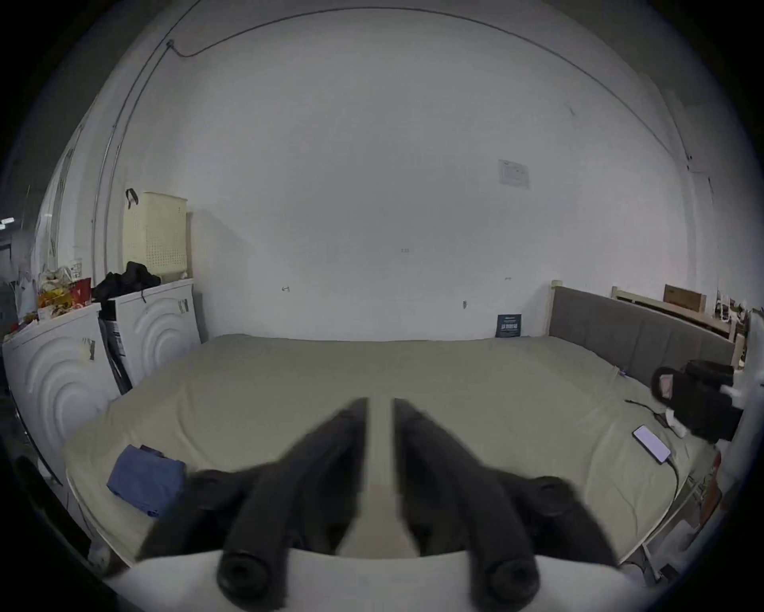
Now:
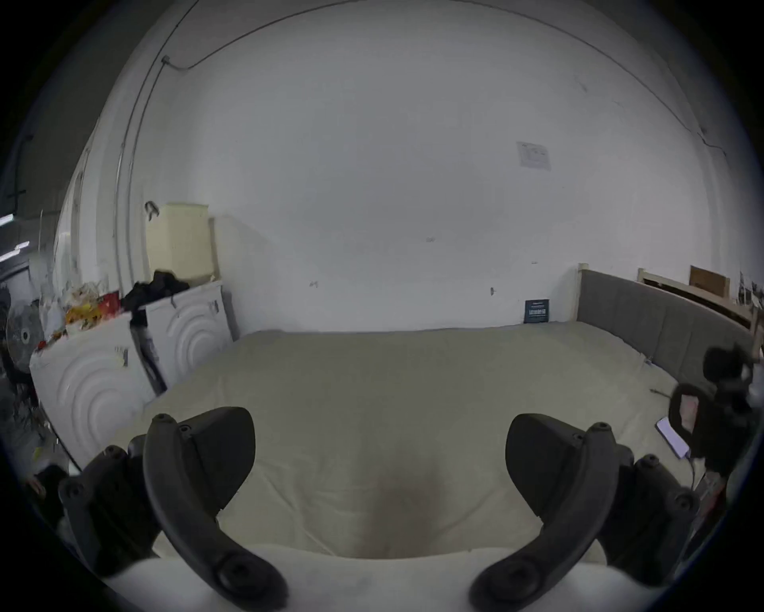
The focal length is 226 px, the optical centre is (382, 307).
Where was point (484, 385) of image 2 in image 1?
[455, 396]
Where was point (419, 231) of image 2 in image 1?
[395, 242]
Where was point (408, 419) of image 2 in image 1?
[377, 429]
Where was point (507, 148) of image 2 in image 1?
[488, 166]
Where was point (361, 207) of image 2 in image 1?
[339, 214]
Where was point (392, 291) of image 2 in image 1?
[364, 300]
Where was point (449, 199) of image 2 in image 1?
[427, 211]
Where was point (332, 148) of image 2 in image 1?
[316, 152]
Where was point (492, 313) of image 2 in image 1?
[464, 327]
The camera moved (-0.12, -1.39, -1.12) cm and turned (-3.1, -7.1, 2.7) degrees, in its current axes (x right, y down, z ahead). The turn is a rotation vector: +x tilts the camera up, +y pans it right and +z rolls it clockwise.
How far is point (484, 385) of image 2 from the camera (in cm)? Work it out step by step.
Match in image 1: (455, 396)
Lens distortion: too large to triangulate
Estimated depth ≈ 63.7 cm
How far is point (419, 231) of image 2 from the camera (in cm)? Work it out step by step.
Match in image 1: (395, 242)
Lens distortion: small
With the camera's turn undone = (395, 242) rotated by (3.1, 7.1, -2.7) degrees = (420, 226)
Disparity in y = 226 - 231 = -5 px, too small to triangulate
Estimated depth ≈ 109.4 cm
